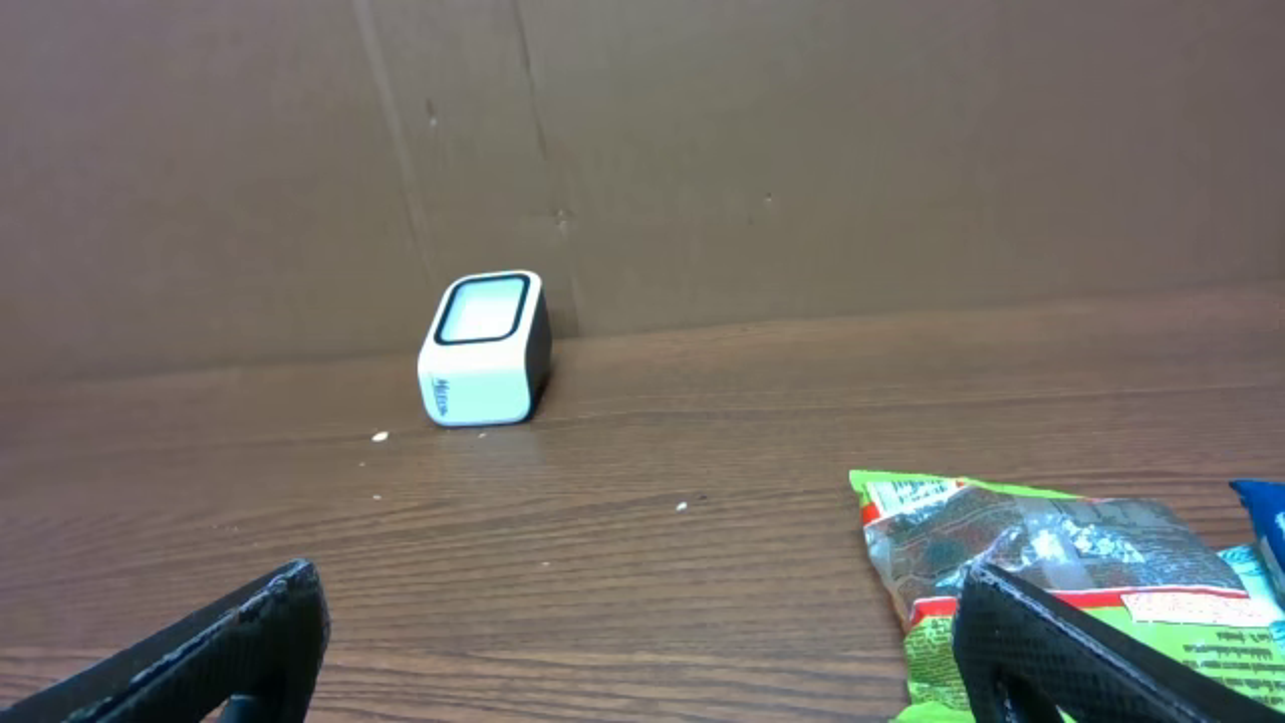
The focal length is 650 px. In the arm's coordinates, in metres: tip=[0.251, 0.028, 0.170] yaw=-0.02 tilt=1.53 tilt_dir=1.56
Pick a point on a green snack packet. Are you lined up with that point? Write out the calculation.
Green snack packet: at (1045, 563)
Spot straight below the gripper: below the image
Offset right in the image ~ 0.144 m
Offset up in the image ~ 0.126 m
Image right, in the arm's axes = (cos(yaw), sin(yaw)) = (cos(-0.02), sin(-0.02)) = (1.000, -0.020)
Image up, in the arm's axes = (-sin(yaw), cos(yaw)) = (0.020, 1.000)
Move = offset right * image right + offset up * image up = 0.144 * (1.000, -0.020) + 0.126 * (0.020, 1.000) = (0.147, 0.123) m
New position = tip + move = (0.251, 0.028) + (0.147, 0.123) = (0.398, 0.151) m
Length of the move = sqrt(0.147**2 + 0.123**2) = 0.192 m
Lined up (within 0.02 m)? 0.192 >= 0.02, so no
